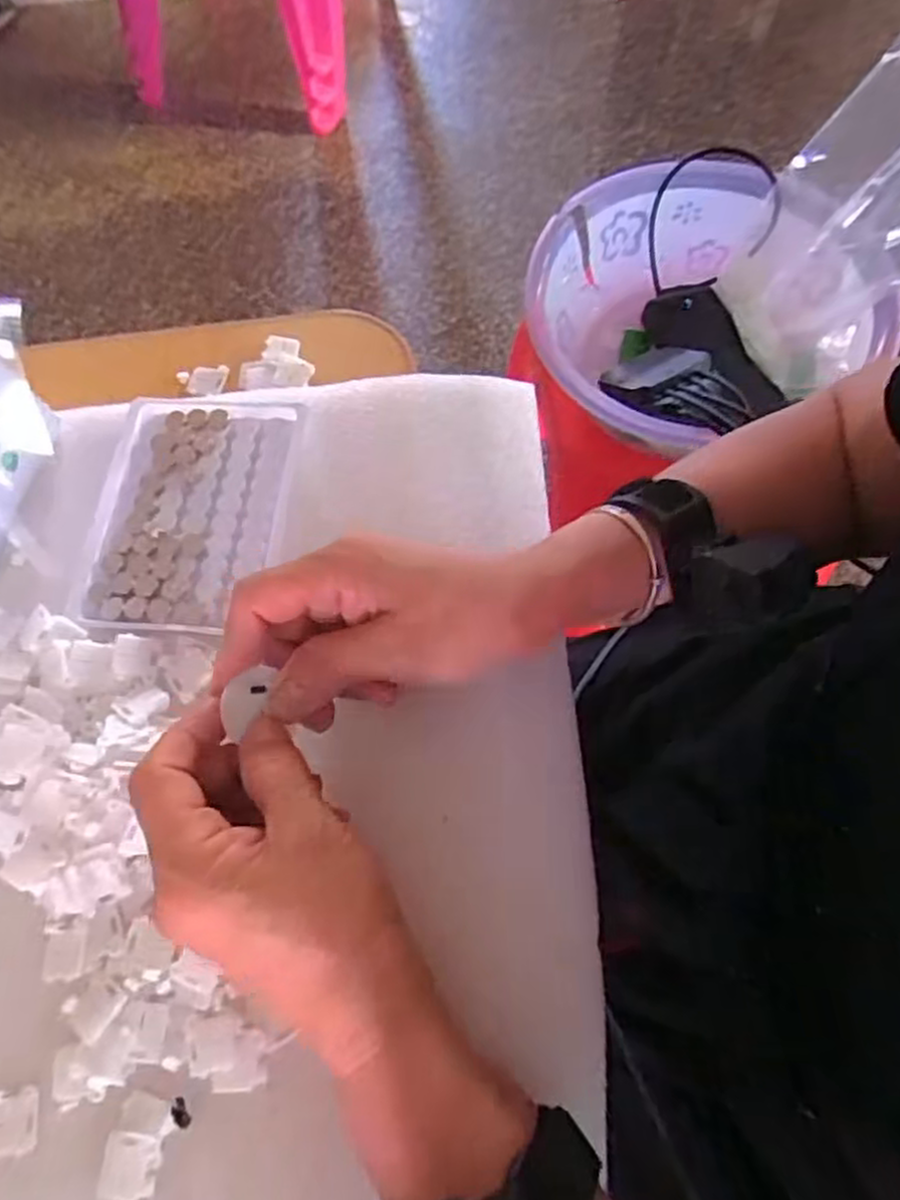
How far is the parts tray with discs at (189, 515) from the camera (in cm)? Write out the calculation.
Opposite edges: (213, 400), (161, 629)
True span ≈ 11.6 cm
Apparent span = √((213 − 161)² + (629 − 400)²) = 235 px
Focal length ≈ 760 px
Depth = focal length × true span / apparent span = 760 × 11.6 / 235 = 37.5 cm
